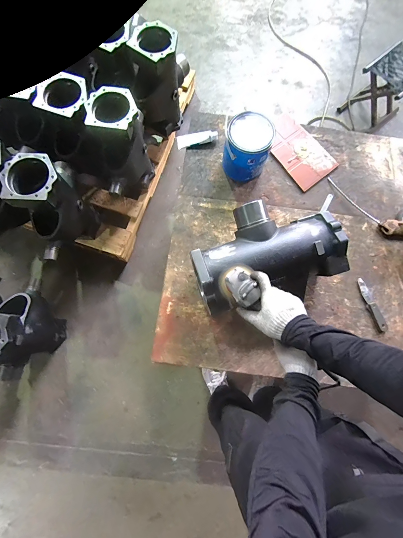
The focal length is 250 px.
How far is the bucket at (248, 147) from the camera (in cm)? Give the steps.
Edges: (257, 112), (234, 182)
Actual size ≈ 25.4 cm
Size in pixels = √((257 − 234)² + (182 − 112)²) = 74 px
Depth = focal length × actual size / size in pixels = 250 × 25.4 / 74 = 85.8 cm
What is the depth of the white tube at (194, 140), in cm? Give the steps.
Edges: (176, 143), (218, 135)
Actual size ≈ 16.1 cm
Size in pixels = √((218 − 176)² + (143 − 135)²) = 43 px
Depth = focal length × actual size / size in pixels = 250 × 16.1 / 43 = 93.6 cm
